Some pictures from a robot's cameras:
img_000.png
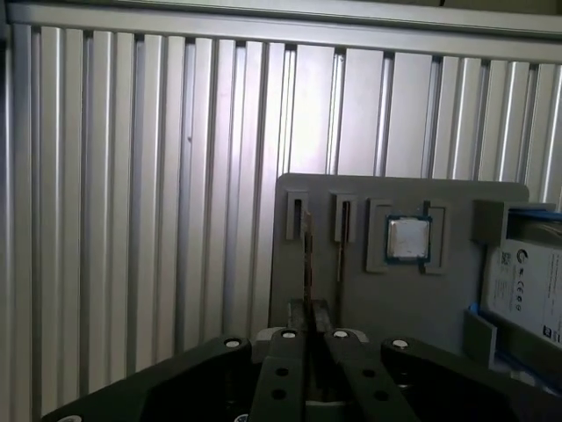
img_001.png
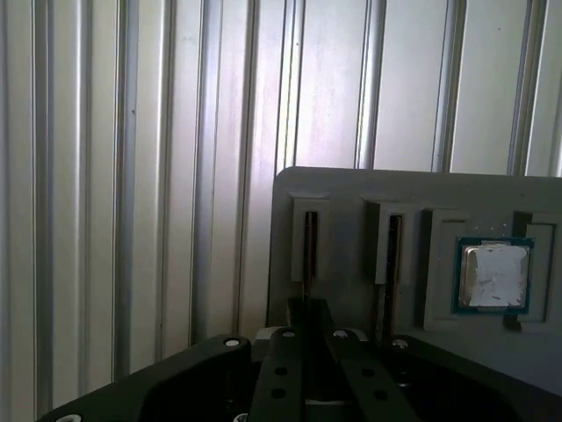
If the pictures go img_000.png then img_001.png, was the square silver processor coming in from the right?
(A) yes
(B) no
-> B
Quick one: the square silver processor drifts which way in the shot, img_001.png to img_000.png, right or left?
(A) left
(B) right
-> A
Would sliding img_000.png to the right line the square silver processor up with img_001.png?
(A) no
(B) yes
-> B
